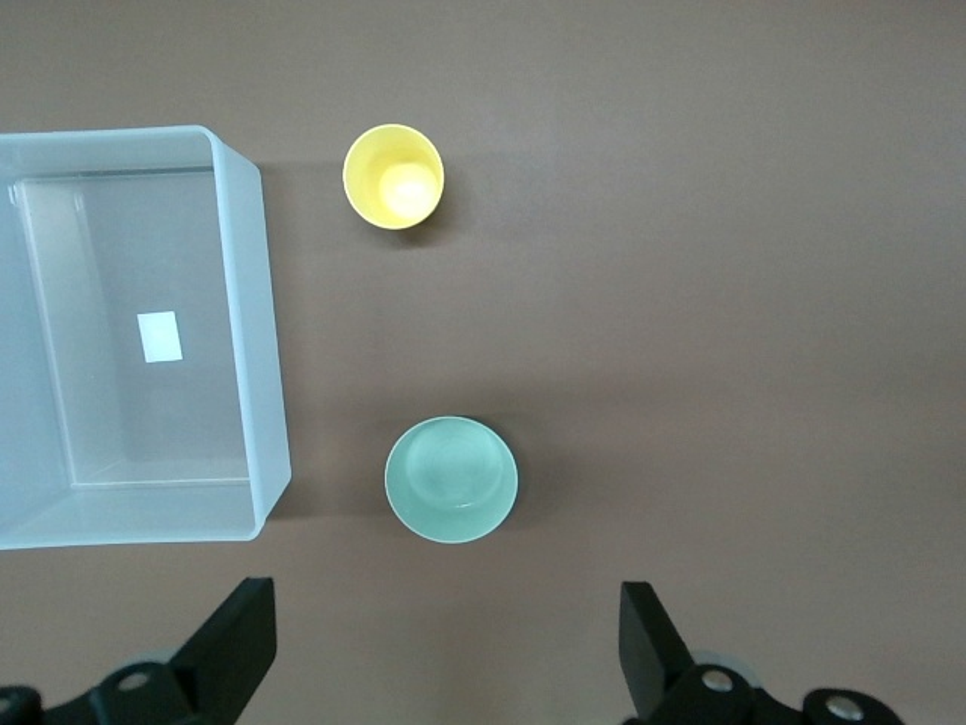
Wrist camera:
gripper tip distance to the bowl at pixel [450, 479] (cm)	41.6
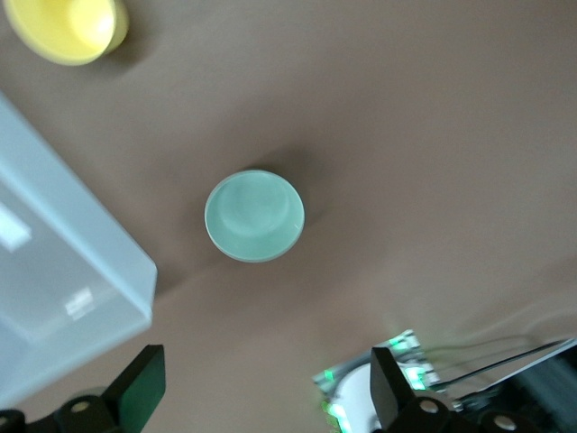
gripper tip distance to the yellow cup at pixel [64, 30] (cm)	35.9
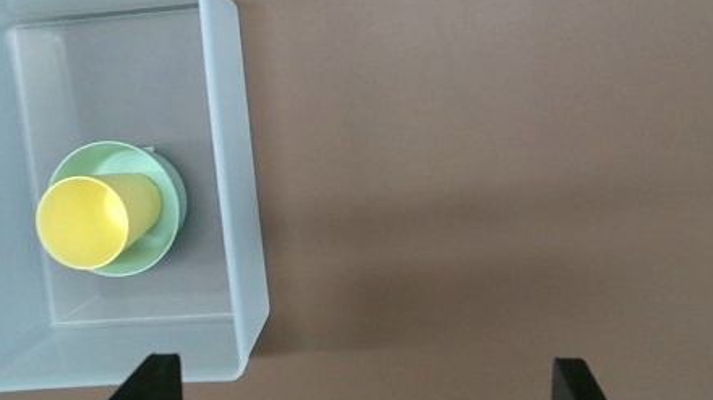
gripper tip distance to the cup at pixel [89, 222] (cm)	44.3
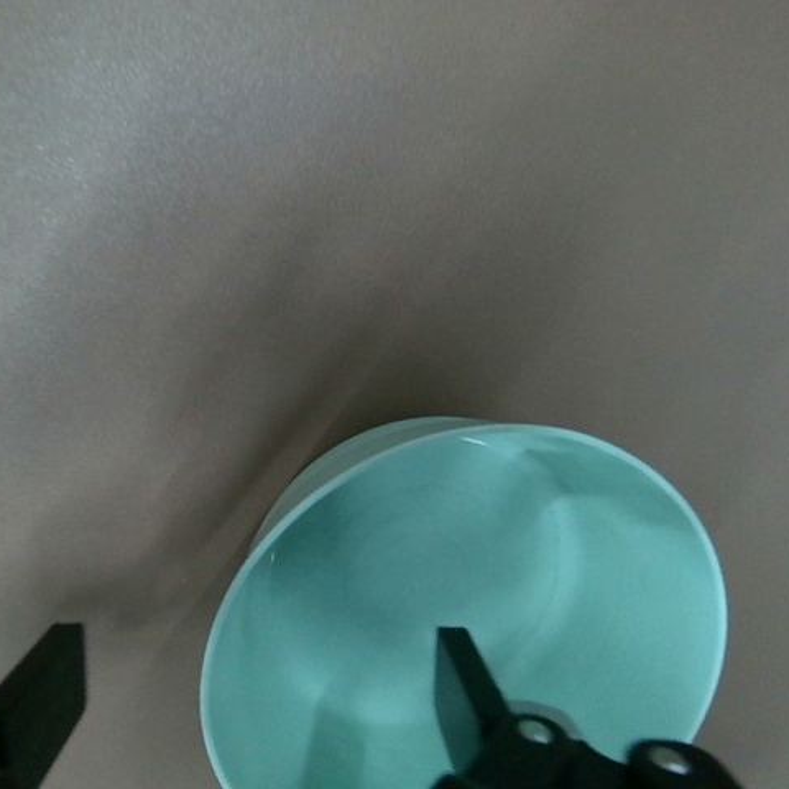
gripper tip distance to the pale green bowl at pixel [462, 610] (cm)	6.4
